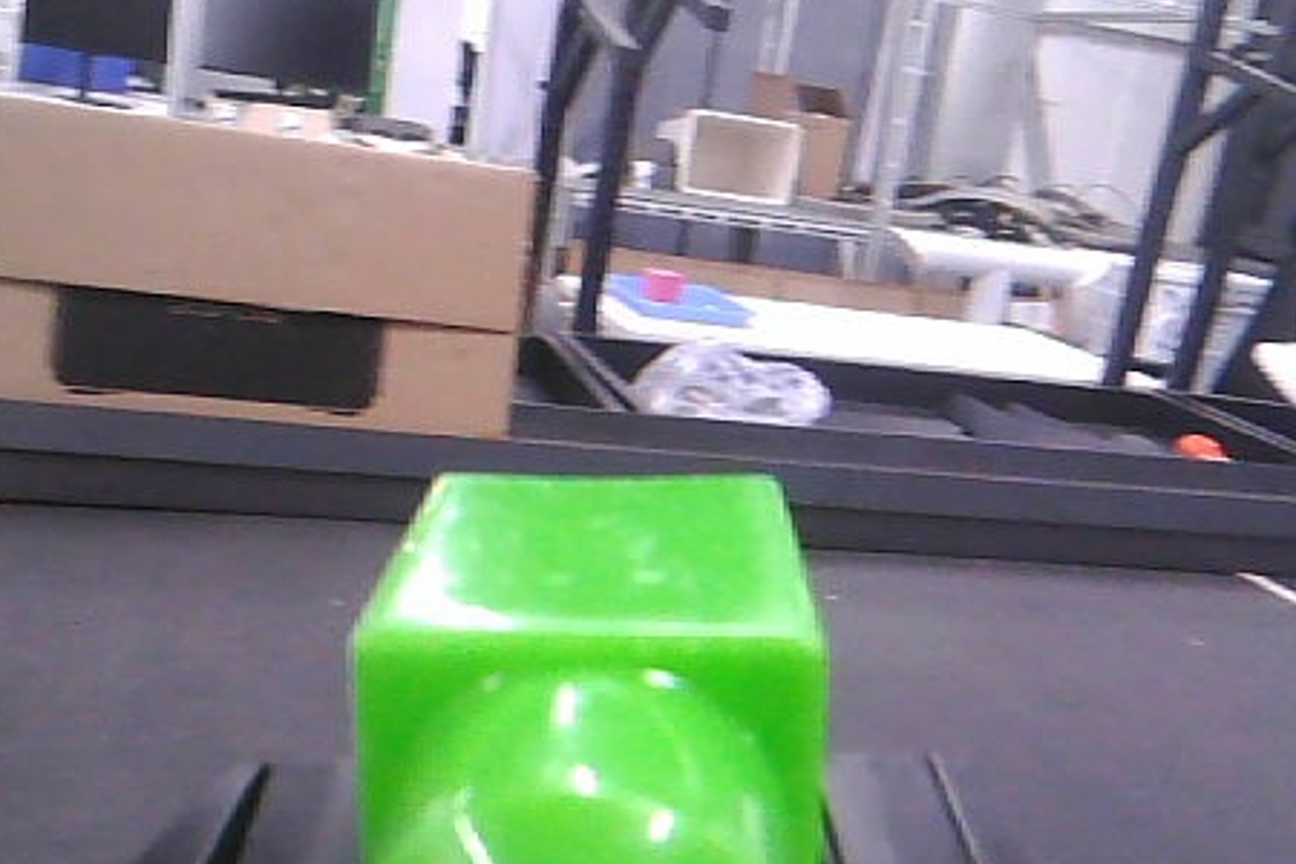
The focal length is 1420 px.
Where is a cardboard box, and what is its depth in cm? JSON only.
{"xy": [82, 252], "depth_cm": 100.5}
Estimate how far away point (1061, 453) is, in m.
1.498
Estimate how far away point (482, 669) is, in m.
0.098
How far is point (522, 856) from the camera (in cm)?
8.6
